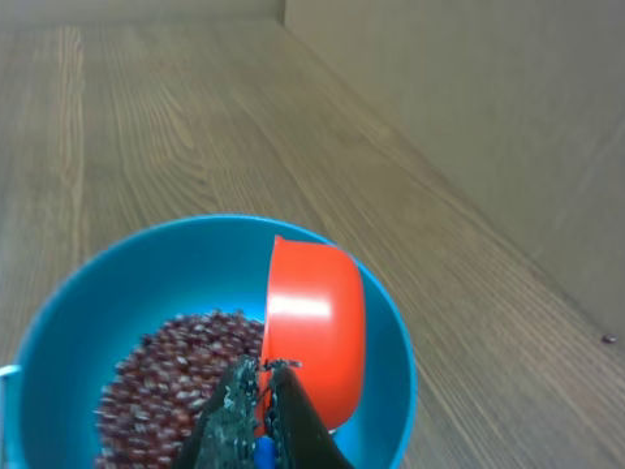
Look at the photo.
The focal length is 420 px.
depth at the surface at (x=442, y=306): 344 millimetres
the surface at (x=469, y=216) camera depth: 436 millimetres
the surface at (x=22, y=302) compared to the surface at (x=556, y=328), nearer: the surface at (x=22, y=302)
which farther the surface at (x=524, y=411) vs the surface at (x=387, y=431): the surface at (x=524, y=411)
camera range to the surface at (x=59, y=310): 186 millimetres
